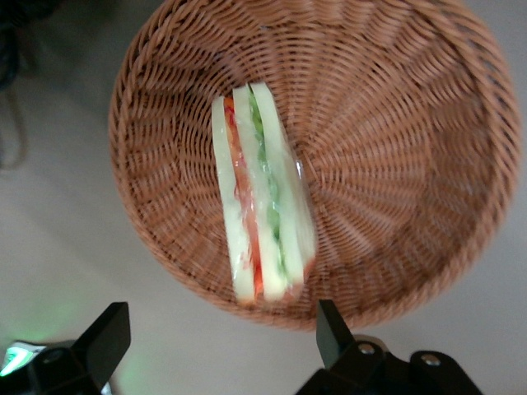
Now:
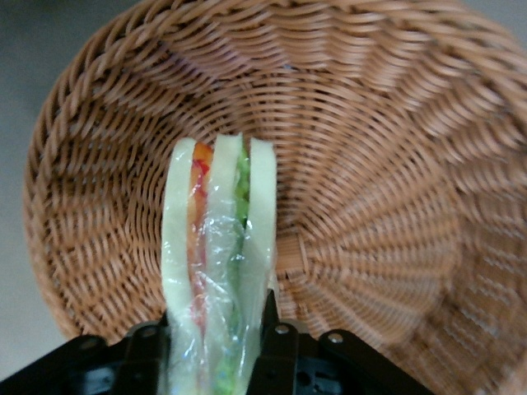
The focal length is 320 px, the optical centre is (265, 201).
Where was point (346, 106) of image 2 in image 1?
[311, 41]
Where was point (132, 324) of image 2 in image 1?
[199, 246]
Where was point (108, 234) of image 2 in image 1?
[167, 184]
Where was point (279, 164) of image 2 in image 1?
[274, 100]
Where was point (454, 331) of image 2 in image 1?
[440, 198]
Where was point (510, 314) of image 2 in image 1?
[473, 169]
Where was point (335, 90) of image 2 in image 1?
[300, 31]
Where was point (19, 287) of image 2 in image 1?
[118, 243]
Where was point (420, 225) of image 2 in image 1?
[394, 121]
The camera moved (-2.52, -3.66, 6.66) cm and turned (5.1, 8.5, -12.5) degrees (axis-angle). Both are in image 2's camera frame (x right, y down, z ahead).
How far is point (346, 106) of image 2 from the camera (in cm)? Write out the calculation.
Same point in image 1: (311, 41)
Lens distortion: small
Corrected for the turn = (311, 41) rotated by (-5.1, -8.5, 12.5) degrees = (291, 85)
Disparity in x = 291 - 346 = -55 px
Pixels from centre = 291 - 265 = 26 px
Depth = (focal length * move right - pixels from centre * move ahead) / disparity = (320 * (-2.52) - 26 * 6.66) / (-55) = (-806.4 - 173.16) / (-55) = -979.56 / (-55) = 17.8 cm
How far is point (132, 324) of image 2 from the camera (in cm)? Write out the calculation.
Same point in image 1: (199, 246)
Lens distortion: small
Corrected for the turn = (199, 246) rotated by (-5.1, -8.5, 12.5) degrees = (134, 256)
Disparity in y = 256 - 324 = -68 px
Pixels from centre = 256 - 201 = 55 px
Depth = (focal length * move down - pixels from centre * move ahead) / disparity = (320 * (-3.66) - 55 * 6.66) / (-68) = (-1171.2 - 366.3) / (-68) = -1537.5 / (-68) = 22.6 cm
